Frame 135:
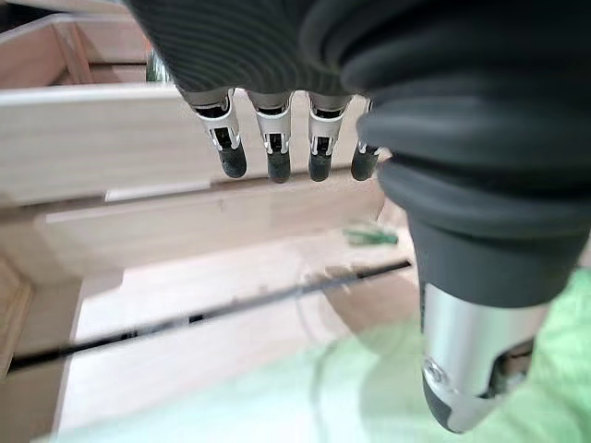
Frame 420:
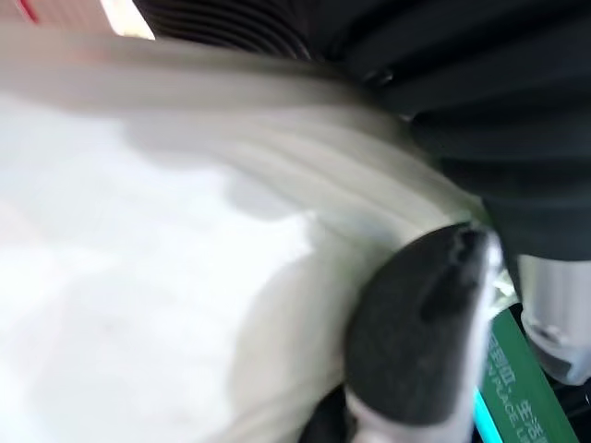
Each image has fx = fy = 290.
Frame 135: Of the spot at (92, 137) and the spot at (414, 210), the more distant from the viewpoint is the spot at (92, 137).
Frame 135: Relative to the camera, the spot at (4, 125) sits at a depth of 19 cm.
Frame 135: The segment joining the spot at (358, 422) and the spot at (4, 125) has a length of 29 cm.
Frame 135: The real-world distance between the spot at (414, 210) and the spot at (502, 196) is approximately 2 cm.
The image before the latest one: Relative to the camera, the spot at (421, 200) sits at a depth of 6 cm.
